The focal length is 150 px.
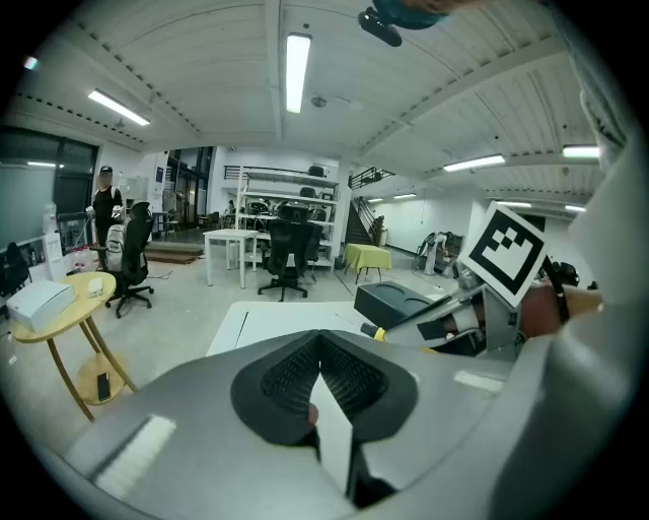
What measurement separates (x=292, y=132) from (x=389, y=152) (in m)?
2.27

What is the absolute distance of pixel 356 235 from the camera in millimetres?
5572

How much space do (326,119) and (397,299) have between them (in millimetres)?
3158

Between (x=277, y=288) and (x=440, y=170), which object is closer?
(x=277, y=288)

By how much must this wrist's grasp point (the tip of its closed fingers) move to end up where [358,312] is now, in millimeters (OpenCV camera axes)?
(100, 102, 303)

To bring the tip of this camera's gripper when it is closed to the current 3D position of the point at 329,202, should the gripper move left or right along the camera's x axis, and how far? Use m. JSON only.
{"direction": "right", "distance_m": 0.164}

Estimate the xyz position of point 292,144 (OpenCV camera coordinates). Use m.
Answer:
(-0.616, -2.518, 2.945)

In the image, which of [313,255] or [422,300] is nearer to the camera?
[422,300]

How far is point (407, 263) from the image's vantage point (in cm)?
449.4

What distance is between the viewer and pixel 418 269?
13.971 ft

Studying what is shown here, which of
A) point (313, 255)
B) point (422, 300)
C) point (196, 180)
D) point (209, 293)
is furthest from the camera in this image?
point (196, 180)

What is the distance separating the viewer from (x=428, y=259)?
3802 millimetres

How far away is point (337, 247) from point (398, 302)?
126.66 inches

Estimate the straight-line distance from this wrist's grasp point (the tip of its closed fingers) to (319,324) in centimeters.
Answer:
25.9

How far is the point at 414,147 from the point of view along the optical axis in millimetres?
2531

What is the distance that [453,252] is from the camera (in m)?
3.68

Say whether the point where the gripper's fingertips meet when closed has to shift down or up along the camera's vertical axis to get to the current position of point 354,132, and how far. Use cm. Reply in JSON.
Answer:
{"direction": "up", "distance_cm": 251.8}

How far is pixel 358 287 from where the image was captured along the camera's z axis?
411 millimetres

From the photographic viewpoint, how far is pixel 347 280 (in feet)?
9.36

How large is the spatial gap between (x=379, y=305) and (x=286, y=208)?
1.43m

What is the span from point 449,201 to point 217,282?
20.517ft

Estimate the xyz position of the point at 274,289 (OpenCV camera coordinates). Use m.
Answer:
(-0.661, 0.469, 2.131)

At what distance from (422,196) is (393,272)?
10.748 feet

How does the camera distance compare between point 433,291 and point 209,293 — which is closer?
point 209,293

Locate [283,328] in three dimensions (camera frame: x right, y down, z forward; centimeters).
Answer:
(-8.1, 15.7, 31.6)

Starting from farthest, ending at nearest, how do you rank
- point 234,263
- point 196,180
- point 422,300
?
1. point 196,180
2. point 234,263
3. point 422,300

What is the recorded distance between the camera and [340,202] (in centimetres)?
324.9
